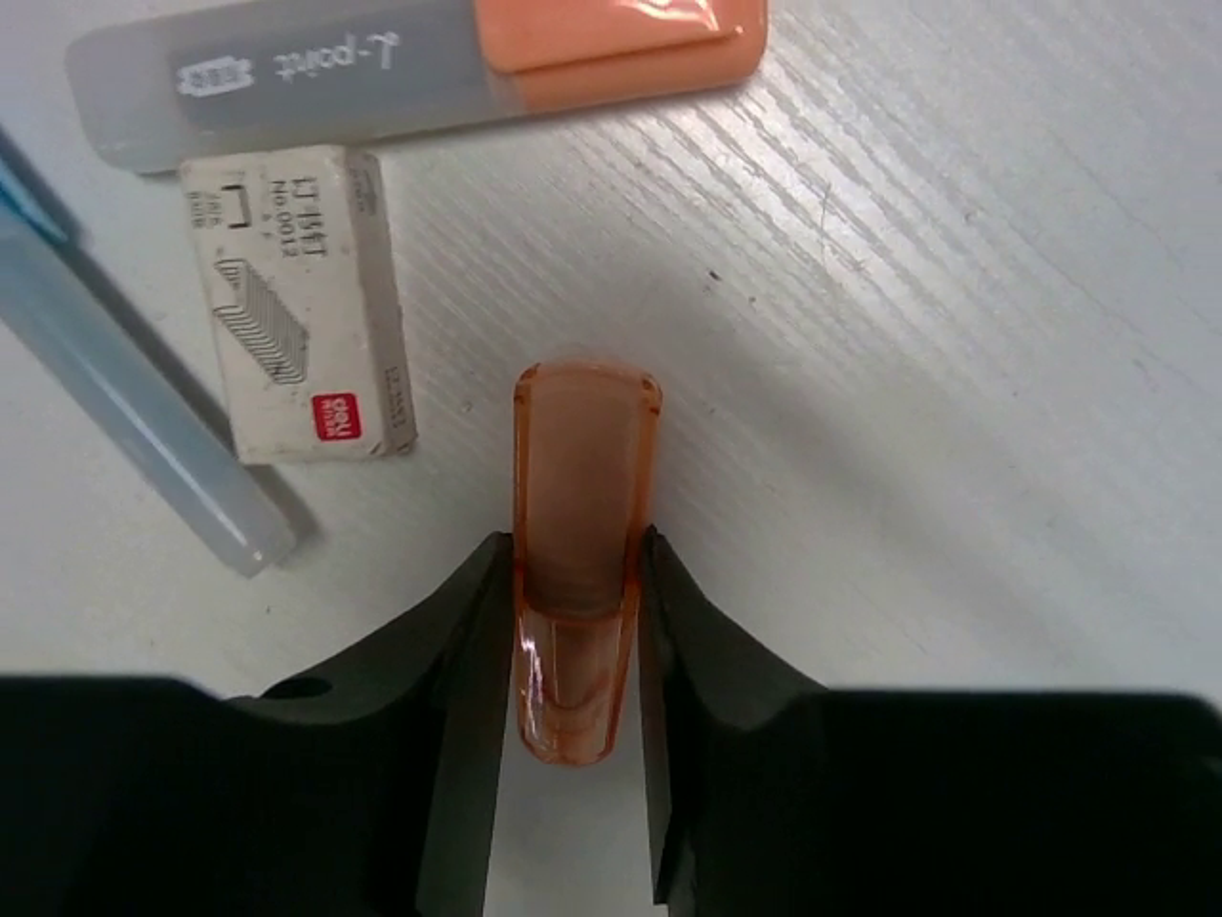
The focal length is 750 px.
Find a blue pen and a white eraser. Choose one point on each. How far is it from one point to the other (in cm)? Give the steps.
Blue pen: pixel (48, 306), depth: about 13.2 cm
White eraser: pixel (291, 230), depth: about 12.6 cm
Difference across the image: about 4.7 cm
Depth difference = 13.2 - 12.6 = 0.6 cm
Total distance = sqrt(difference across the image^2 + depth difference^2) = sqrt(4.7^2 + 0.6^2) = 4.7 cm
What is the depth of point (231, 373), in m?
0.134
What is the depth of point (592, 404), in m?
0.132
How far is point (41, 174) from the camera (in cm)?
14.2
